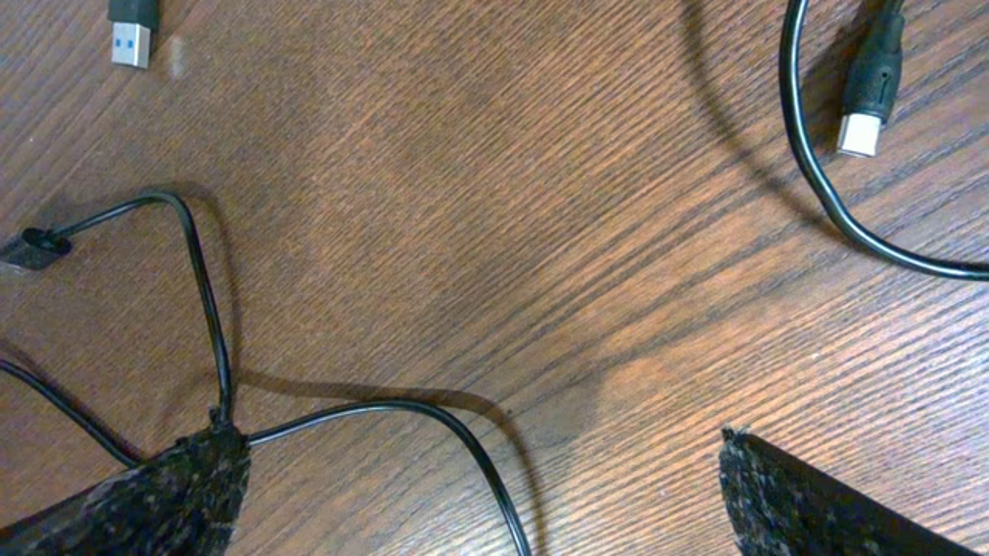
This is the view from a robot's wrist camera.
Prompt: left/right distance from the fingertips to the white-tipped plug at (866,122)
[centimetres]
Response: 7.9 cm right, roughly.

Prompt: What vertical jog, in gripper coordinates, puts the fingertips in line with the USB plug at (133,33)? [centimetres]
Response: Go 7.3 cm up.

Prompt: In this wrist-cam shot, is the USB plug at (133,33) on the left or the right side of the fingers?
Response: Hmm, left.

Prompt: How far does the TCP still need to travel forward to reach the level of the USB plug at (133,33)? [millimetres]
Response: Approximately 107 mm.

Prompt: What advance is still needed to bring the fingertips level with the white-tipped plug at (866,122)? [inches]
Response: 1.5 in ahead.

